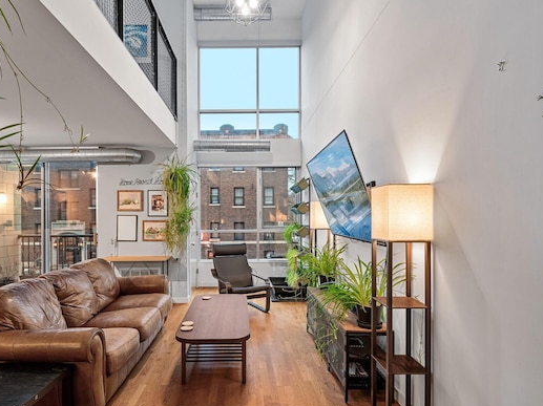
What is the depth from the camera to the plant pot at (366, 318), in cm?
295.1
